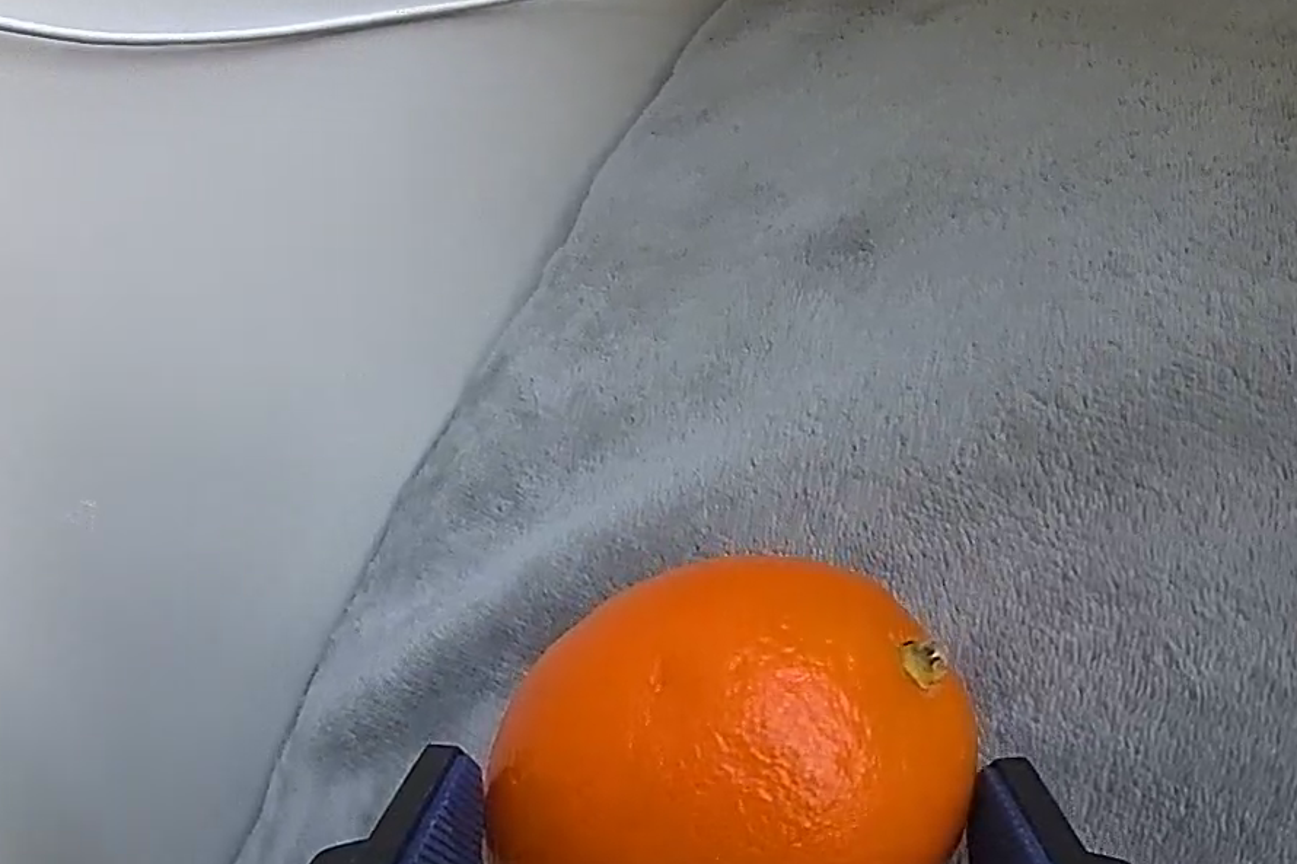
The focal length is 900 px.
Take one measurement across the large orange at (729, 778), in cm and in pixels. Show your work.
Actual size ≈ 6.4 cm
Edges: (488, 824), (976, 732)
Size in pixels = √((976 - 488)² + (824 - 732)²) = 497 px
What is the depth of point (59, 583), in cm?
18.4
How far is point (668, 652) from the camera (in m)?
0.106
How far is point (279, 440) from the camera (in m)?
0.212
